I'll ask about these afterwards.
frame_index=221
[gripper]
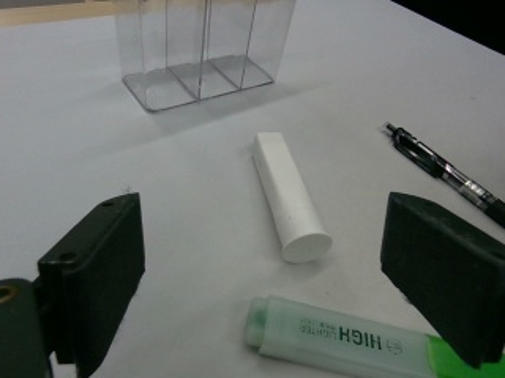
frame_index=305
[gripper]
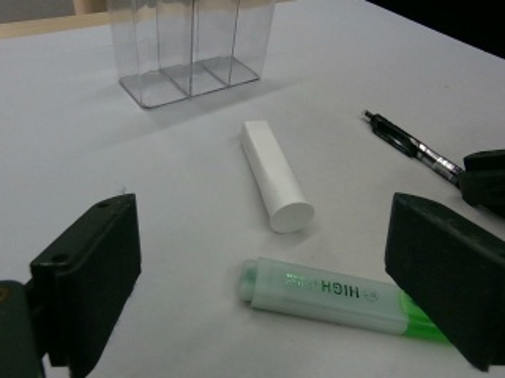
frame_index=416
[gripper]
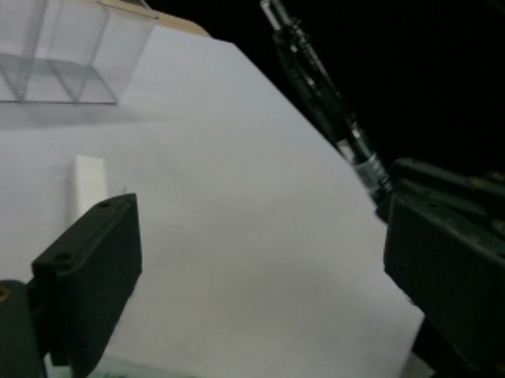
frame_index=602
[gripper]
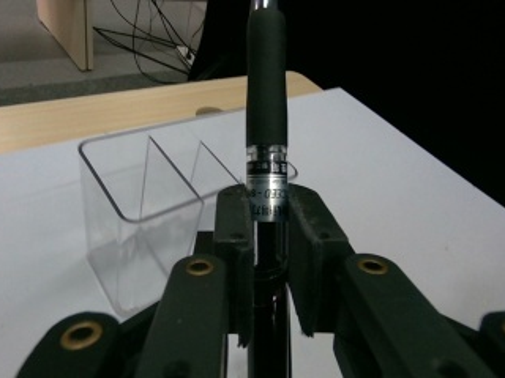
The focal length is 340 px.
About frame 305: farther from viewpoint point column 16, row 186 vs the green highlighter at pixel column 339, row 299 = point column 16, row 186
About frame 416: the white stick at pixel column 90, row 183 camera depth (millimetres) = 201
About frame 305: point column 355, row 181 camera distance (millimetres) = 252
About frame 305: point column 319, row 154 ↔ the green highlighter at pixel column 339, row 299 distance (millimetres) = 129
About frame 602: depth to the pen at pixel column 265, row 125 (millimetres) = 107
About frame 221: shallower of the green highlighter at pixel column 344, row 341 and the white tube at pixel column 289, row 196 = green highlighter
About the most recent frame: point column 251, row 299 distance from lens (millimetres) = 76
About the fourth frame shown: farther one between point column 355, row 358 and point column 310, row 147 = point column 310, row 147
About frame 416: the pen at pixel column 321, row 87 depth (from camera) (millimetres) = 133
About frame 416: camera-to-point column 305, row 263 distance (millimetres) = 307
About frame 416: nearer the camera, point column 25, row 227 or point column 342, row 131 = point column 342, row 131
